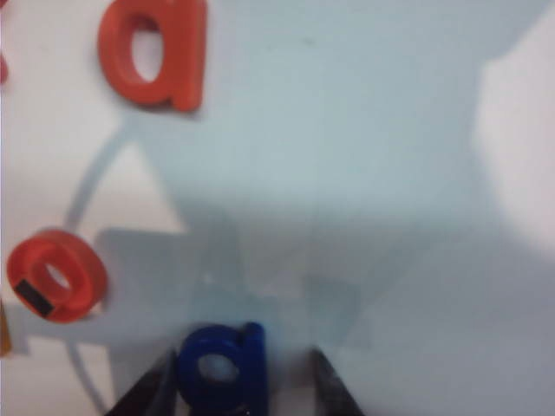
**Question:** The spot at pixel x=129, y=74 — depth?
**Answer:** Approximately 8.3 centimeters.

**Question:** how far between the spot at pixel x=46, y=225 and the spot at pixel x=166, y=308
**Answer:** Approximately 3.7 centimeters.

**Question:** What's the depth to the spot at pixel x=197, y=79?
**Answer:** Approximately 8.1 centimeters.

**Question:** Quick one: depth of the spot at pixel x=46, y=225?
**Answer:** Approximately 10.2 centimeters.

